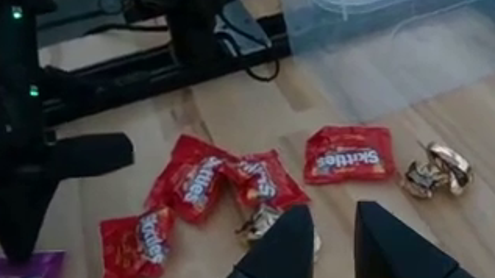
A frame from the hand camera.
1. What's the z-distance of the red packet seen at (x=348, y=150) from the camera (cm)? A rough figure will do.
48
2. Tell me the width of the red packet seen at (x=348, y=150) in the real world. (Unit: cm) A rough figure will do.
8
